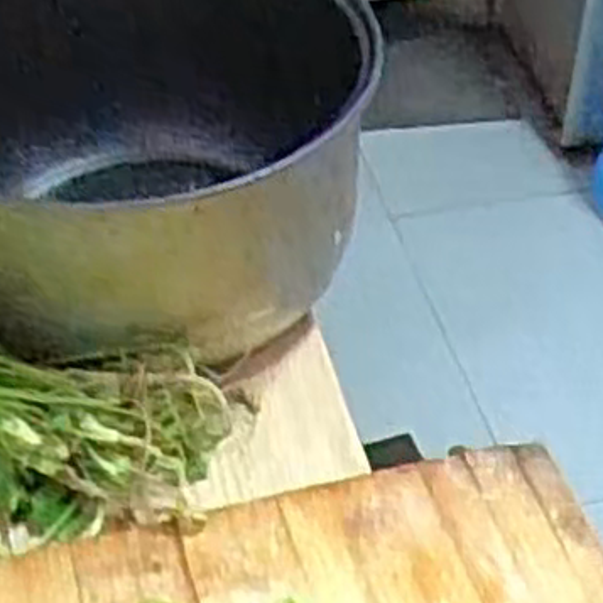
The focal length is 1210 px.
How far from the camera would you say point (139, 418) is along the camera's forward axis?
0.531 metres

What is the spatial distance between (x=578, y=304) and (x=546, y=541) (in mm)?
1242

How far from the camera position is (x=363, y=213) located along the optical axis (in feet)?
5.694

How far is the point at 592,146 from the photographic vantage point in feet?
6.194

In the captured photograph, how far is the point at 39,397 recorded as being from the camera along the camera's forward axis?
21.04 inches

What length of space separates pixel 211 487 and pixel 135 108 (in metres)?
0.244

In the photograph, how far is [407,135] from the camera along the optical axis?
185.7 cm

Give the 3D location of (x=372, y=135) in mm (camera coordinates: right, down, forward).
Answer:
(108, -245, 1853)

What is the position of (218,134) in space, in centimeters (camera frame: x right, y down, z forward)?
(-4.5, -9.3, 70.8)

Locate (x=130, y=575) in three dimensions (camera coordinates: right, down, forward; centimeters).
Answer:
(-6.9, 11.1, 48.9)

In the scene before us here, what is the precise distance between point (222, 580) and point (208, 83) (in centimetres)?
30.6

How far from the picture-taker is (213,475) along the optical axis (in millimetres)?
560

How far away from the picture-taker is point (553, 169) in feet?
6.158

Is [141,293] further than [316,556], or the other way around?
[141,293]

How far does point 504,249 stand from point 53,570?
1338 mm

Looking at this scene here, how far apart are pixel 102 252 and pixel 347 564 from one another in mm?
168

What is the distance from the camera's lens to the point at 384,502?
518 mm

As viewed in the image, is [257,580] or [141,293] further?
[141,293]

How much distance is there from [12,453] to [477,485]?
0.660 ft

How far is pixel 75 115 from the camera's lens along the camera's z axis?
70.0 centimetres
